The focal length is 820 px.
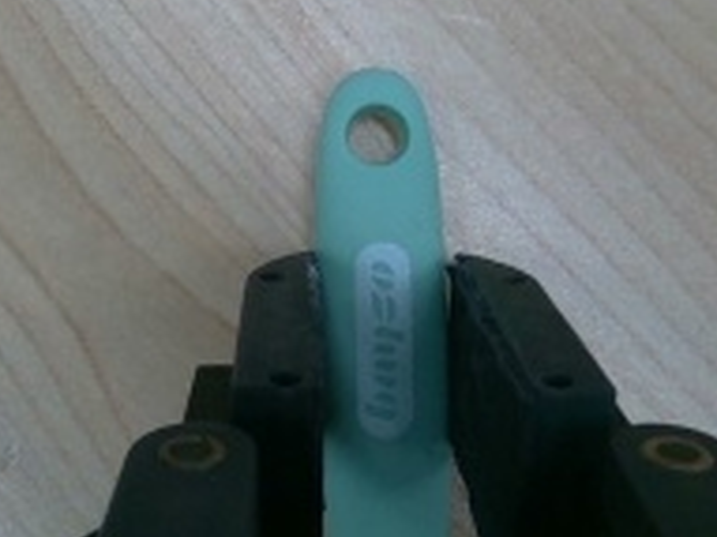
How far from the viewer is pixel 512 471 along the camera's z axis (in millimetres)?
75

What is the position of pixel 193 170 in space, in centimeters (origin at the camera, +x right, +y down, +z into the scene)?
(-2.2, -1.3, 10.9)

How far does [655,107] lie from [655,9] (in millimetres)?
13

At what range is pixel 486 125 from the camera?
11.2cm

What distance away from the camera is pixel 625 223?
4.50 inches

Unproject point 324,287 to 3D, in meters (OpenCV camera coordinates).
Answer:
(-0.004, 0.002, 0.091)

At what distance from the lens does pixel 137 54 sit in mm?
108

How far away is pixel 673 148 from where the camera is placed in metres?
0.12

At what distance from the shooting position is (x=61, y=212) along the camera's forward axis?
0.354 feet

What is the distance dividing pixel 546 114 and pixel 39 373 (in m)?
0.08

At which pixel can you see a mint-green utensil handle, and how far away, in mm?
[381, 174], 91 mm

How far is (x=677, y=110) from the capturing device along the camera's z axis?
11.4 centimetres

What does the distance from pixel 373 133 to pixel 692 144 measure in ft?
0.14

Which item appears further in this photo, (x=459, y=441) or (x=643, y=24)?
(x=643, y=24)

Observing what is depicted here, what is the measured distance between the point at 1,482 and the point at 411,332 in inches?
2.41

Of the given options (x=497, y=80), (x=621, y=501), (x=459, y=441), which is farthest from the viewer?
(x=497, y=80)

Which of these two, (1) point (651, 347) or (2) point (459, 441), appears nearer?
(2) point (459, 441)

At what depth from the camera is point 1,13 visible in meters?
0.11
